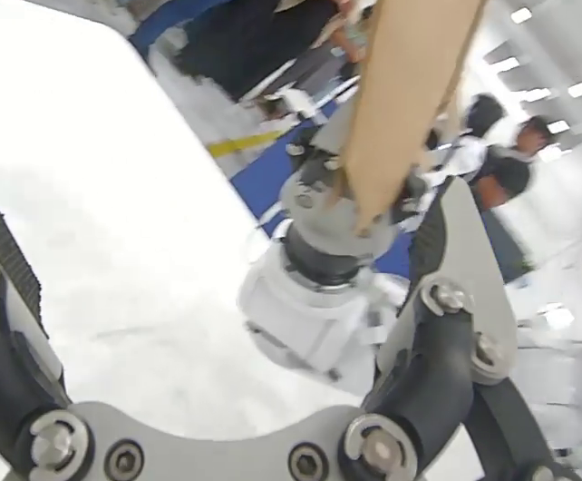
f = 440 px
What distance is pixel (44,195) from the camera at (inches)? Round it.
14
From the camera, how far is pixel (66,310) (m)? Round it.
0.31
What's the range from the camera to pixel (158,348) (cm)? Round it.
38
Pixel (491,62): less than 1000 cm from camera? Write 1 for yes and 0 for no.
1
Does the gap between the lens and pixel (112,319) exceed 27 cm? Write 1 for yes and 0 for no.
1
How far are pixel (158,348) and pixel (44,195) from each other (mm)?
166
